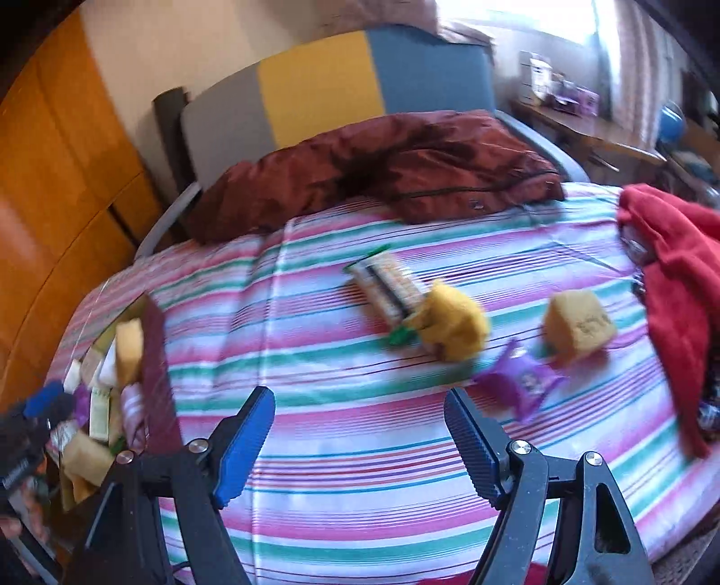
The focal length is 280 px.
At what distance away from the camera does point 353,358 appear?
250 millimetres

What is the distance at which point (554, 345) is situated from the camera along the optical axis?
20.7 cm

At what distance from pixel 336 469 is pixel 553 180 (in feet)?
1.452

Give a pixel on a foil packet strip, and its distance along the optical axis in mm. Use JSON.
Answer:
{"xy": [383, 284], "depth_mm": 273}

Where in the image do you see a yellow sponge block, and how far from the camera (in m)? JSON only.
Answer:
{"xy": [578, 324], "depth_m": 0.183}

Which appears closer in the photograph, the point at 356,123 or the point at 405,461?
the point at 405,461

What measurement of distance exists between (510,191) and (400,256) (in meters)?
0.193

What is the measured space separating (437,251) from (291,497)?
295 millimetres

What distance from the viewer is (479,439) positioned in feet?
0.261

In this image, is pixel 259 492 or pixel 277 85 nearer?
pixel 259 492

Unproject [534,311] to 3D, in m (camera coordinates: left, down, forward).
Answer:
(-0.176, -0.004, 0.239)

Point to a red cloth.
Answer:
(675,279)

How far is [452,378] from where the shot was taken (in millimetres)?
219

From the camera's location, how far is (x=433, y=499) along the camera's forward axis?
16.2 cm

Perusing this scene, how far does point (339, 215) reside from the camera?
397 mm

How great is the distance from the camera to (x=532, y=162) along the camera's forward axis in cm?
30.4

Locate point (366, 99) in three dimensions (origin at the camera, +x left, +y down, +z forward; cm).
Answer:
(-2.5, -67.5, 67.2)

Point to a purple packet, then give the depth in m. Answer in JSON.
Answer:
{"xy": [518, 383], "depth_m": 0.176}

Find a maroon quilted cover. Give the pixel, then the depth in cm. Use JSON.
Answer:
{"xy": [383, 167], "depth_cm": 36.5}

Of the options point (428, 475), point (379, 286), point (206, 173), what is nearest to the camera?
point (428, 475)

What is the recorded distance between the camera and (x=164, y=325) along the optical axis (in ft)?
1.111

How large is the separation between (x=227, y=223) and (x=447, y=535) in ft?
1.518
